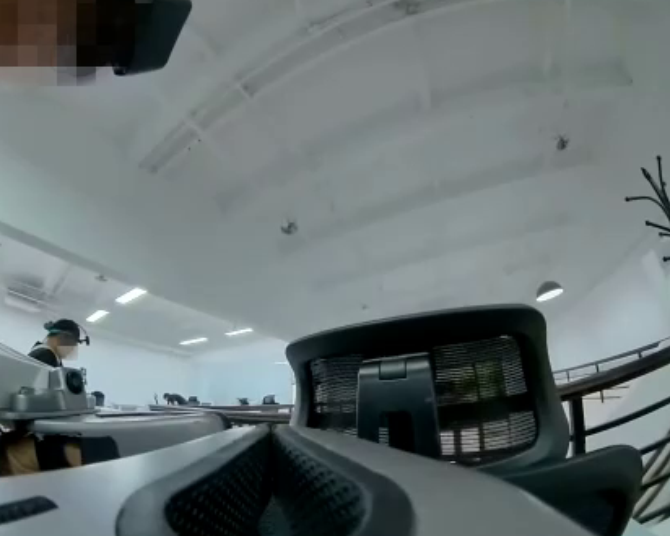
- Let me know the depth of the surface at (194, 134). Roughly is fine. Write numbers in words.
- eight feet
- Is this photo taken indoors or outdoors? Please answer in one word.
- Indoors
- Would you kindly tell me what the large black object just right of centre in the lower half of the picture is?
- A chair with a mesh back
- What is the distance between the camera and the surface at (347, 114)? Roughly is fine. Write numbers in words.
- ten feet
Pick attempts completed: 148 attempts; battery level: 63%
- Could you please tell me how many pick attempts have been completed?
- 148 pick attempts have been completed.
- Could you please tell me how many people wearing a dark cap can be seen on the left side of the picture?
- One person
